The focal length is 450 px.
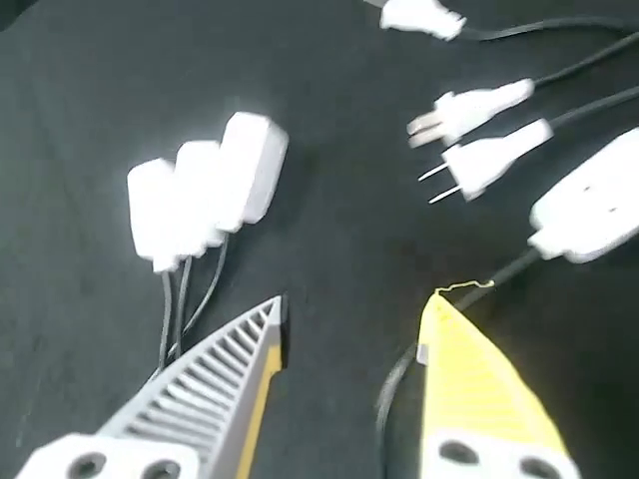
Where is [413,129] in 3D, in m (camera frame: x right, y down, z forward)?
(0.053, -0.053, 0.230)

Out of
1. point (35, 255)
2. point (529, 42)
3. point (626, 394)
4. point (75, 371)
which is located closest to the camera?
point (626, 394)

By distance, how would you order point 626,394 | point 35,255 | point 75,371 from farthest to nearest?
point 35,255 > point 75,371 > point 626,394

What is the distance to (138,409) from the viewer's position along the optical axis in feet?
0.28

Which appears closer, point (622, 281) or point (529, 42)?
point (622, 281)

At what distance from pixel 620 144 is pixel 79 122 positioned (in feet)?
1.01

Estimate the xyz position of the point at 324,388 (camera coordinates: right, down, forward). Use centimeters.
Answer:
(0.7, 7.0, 20.6)

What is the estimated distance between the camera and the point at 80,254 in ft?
0.89

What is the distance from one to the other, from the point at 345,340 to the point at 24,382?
0.19m

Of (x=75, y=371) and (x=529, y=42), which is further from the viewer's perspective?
(x=75, y=371)

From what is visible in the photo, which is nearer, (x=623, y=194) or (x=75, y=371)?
(x=623, y=194)

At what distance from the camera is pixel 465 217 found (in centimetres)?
21.0

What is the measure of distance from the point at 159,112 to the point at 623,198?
0.25 meters

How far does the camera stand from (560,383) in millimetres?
179

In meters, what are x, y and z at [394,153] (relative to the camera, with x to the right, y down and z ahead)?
(0.044, -0.041, 0.230)

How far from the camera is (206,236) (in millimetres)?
238

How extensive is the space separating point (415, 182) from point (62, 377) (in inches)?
8.54

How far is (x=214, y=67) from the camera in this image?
0.936 ft

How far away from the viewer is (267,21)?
0.28 meters

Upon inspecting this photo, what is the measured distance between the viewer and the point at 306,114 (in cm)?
25.4

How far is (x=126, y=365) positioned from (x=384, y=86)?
7.98 inches

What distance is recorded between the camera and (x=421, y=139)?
8.96 inches

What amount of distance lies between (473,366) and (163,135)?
240 millimetres
